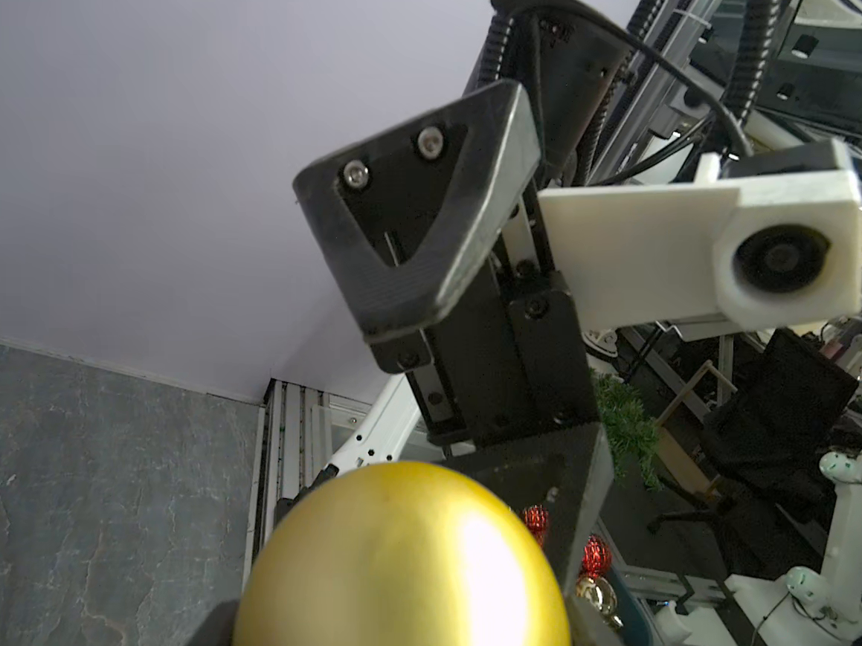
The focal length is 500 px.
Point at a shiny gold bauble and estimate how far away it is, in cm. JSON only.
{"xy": [399, 630], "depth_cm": 7.3}
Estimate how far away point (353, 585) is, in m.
0.077
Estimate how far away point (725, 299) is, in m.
0.133
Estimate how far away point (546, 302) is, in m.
0.140
